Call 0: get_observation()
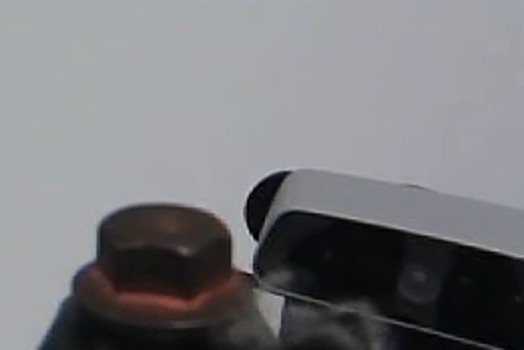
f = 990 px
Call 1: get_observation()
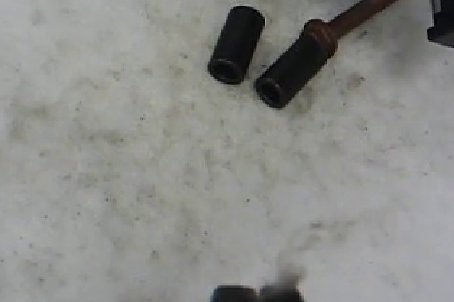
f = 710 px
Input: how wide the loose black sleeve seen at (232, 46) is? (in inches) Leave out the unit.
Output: 0.7
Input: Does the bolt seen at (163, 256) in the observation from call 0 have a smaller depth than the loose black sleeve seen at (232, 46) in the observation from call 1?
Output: yes
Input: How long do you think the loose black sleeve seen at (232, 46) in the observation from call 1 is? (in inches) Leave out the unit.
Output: 1.5
